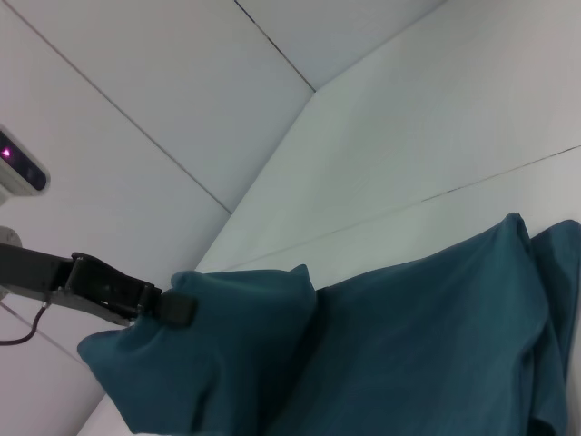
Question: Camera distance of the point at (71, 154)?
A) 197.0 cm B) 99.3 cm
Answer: B

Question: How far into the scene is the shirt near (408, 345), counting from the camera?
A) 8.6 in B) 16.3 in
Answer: B

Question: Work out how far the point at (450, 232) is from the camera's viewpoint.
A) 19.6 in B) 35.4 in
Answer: A

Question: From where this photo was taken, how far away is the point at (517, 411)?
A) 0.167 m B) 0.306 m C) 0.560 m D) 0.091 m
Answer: B

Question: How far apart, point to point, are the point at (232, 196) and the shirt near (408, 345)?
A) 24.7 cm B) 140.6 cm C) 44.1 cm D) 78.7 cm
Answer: D

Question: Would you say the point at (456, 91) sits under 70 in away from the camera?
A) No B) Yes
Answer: B

